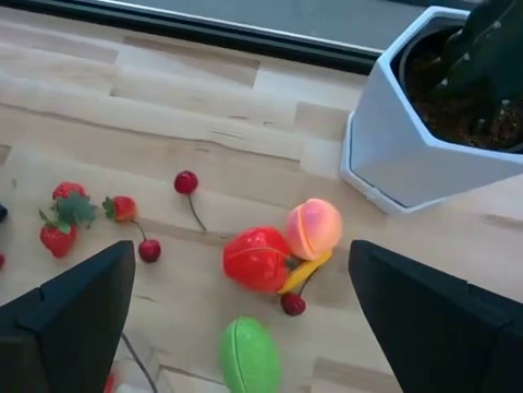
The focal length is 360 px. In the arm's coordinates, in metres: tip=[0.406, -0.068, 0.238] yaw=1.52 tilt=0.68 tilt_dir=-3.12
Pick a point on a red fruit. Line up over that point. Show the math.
Red fruit: pixel (255, 260)
Spot straight below the gripper: (243, 292)
Error right in the picture ≈ 0.010 m
Error up in the picture ≈ 0.025 m
Picture right, in the arm's axes = (cos(yaw), sin(yaw)) = (cos(1.52), sin(1.52)) = (0.051, 0.999)
Picture up, in the arm's axes = (-sin(yaw), cos(yaw)) = (-0.999, 0.051)
Move = error right * picture right + error up * picture up = 0.010 * (0.051, 0.999) + 0.025 * (-0.999, 0.051) = (-0.024, 0.011) m
New position = tip + move = (0.406, -0.068) + (-0.024, 0.011) = (0.382, -0.057) m
Length of the move = sqrt((-0.024)^2 + 0.011^2) = 0.026 m
Lined up already (within 0.02 m)? 0.026 >= 0.02, so no
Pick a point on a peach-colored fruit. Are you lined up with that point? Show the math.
Peach-colored fruit: pixel (313, 228)
Spot straight below the gripper: (243, 292)
Error right in the picture ≈ 0.063 m
Error up in the picture ≈ 0.054 m
Picture right, in the arm's axes = (cos(yaw), sin(yaw)) = (cos(1.52), sin(1.52)) = (0.051, 0.999)
Picture up, in the arm's axes = (-sin(yaw), cos(yaw)) = (-0.999, 0.051)
Move = error right * picture right + error up * picture up = 0.063 * (0.051, 0.999) + 0.054 * (-0.999, 0.051) = (-0.051, 0.066) m
New position = tip + move = (0.406, -0.068) + (-0.051, 0.066) = (0.355, -0.002) m
Length of the move = sqrt((-0.051)^2 + 0.066^2) = 0.083 m
Lined up (within 0.02 m)? 0.083 >= 0.02, so no
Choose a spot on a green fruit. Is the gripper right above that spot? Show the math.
Green fruit: pixel (250, 355)
Spot straight below the gripper: (243, 292)
Error right in the picture ≈ 0.004 m
Error up in the picture ≈ -0.051 m
Picture right, in the arm's axes = (cos(yaw), sin(yaw)) = (cos(1.52), sin(1.52)) = (0.051, 0.999)
Picture up, in the arm's axes = (-sin(yaw), cos(yaw)) = (-0.999, 0.051)
Move = error right * picture right + error up * picture up = 0.004 * (0.051, 0.999) + (-0.051) * (-0.999, 0.051) = (0.051, 0.001) m
New position = tip + move = (0.406, -0.068) + (0.051, 0.001) = (0.457, -0.067) m
Length of the move = sqrt(0.051^2 + 0.001^2) = 0.051 m
Lined up (within 0.02 m)? 0.051 >= 0.02, so no
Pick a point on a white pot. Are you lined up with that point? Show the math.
White pot: pixel (394, 143)
Spot straight below the gripper: (243, 292)
Error right in the picture ≈ 0.117 m
Error up in the picture ≈ 0.106 m
Picture right, in the arm's axes = (cos(yaw), sin(yaw)) = (cos(1.52), sin(1.52)) = (0.051, 0.999)
Picture up, in the arm's axes = (-sin(yaw), cos(yaw)) = (-0.999, 0.051)
Move = error right * picture right + error up * picture up = 0.117 * (0.051, 0.999) + 0.106 * (-0.999, 0.051) = (-0.100, 0.122) m
New position = tip + move = (0.406, -0.068) + (-0.100, 0.122) = (0.306, 0.054) m
Length of the move = sqrt((-0.100)^2 + 0.122^2) = 0.158 m
Lined up (within 0.02 m)? 0.158 >= 0.02, so no
